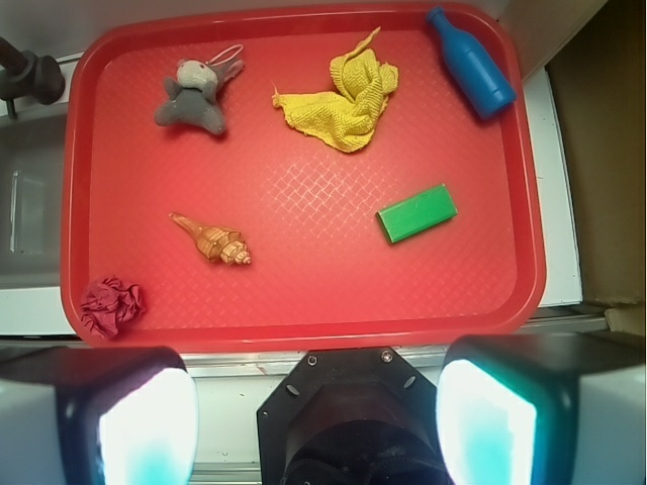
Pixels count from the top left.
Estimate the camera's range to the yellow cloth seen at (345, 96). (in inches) 11.7
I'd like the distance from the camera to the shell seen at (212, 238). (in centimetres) 27.9
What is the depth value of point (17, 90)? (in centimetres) 29.8
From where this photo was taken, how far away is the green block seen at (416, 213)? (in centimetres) 28.0
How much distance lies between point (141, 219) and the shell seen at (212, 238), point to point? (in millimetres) 76
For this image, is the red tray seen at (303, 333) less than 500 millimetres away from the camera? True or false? true
